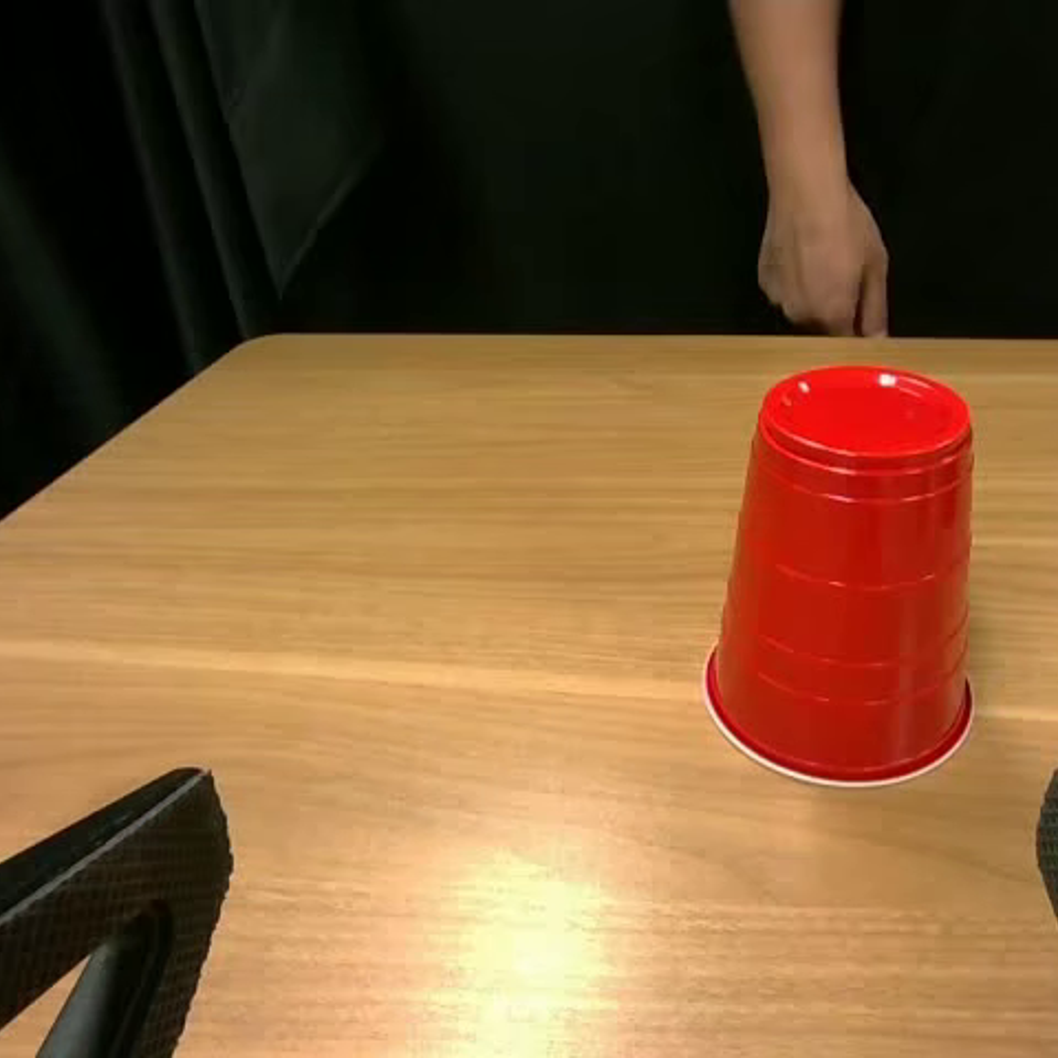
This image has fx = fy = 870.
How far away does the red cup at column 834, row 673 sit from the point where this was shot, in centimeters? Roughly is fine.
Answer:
26
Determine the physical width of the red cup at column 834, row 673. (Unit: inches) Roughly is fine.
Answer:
3
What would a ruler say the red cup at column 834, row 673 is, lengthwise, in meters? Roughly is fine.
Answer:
0.13
